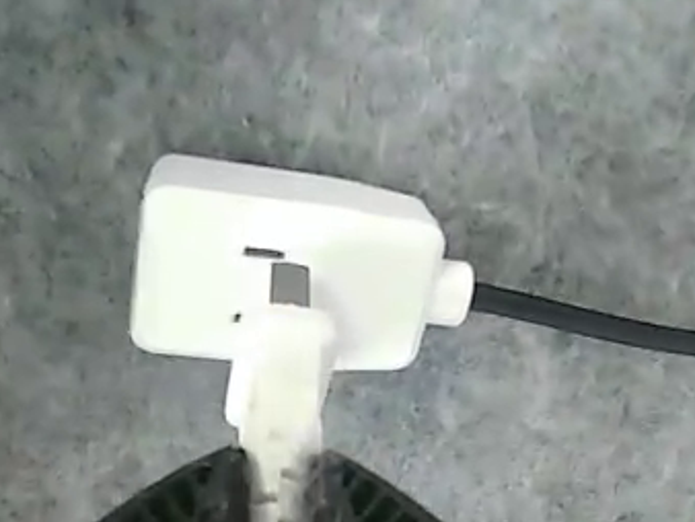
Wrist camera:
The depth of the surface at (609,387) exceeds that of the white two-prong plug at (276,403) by 4.0 centimeters.
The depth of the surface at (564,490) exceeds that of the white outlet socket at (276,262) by 4.1 centimeters.
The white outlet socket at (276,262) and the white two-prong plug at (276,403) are 2.2 centimeters apart.
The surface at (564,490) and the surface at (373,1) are 10.2 centimeters apart.
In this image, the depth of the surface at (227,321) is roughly 14.9 centimeters.
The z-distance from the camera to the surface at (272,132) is 16.4 centimeters.
